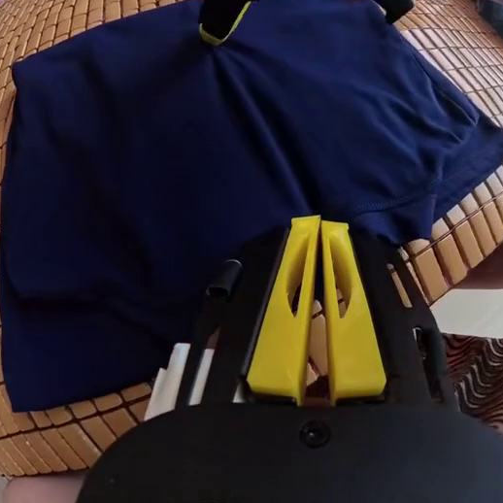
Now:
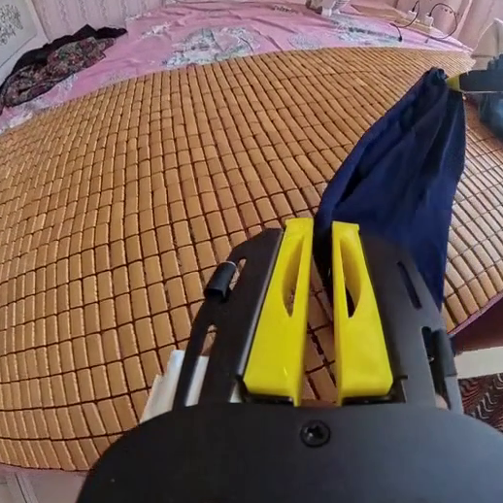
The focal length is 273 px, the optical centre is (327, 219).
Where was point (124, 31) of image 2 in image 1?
out of view
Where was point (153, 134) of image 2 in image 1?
[37, 26]
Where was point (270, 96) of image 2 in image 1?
out of view
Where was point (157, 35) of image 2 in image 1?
out of view
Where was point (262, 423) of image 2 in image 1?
on the gripper
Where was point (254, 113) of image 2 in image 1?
out of view
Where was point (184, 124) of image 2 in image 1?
[75, 6]
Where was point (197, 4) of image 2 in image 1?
out of view
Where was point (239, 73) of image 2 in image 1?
out of view
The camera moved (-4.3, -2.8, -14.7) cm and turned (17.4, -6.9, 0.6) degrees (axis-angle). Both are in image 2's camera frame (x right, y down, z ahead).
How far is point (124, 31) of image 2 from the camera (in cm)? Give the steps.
In image 1: out of view, so can't triangulate
Depth by eye ~ 85.5 cm
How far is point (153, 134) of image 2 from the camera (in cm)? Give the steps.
In image 1: (37, 26)
Lens distortion: too large to triangulate
Depth by eye ~ 43.9 cm
